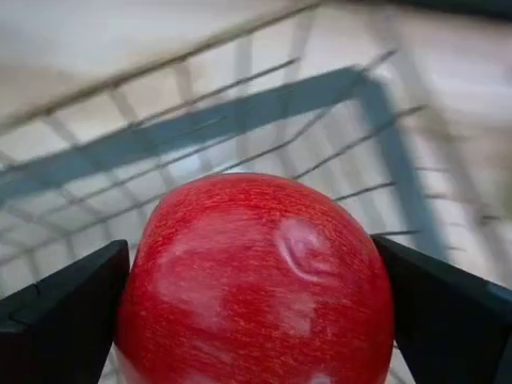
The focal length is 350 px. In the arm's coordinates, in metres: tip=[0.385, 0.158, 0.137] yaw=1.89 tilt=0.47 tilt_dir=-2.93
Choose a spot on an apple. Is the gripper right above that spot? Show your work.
Apple: pixel (255, 280)
Going straight down, the gripper lands at: (245, 255)
Error right in the image ~ -0.003 m
Error up in the image ~ -0.004 m
Image right, in the arm's axes = (cos(yaw), sin(yaw)) = (cos(1.89), sin(1.89)) = (-0.314, 0.949)
Image up, in the arm's axes = (-sin(yaw), cos(yaw)) = (-0.949, -0.314)
Move = error right * image right + error up * image up = -0.003 * (-0.314, 0.949) + (-0.004) * (-0.949, -0.314) = (0.005, -0.002) m
New position = tip + move = (0.385, 0.158) + (0.005, -0.002) = (0.390, 0.156) m
Length of the move = sqrt(0.005**2 + (-0.002)**2) = 0.005 m
Lined up (within 0.02 m)? 0.005 < 0.02, so yes
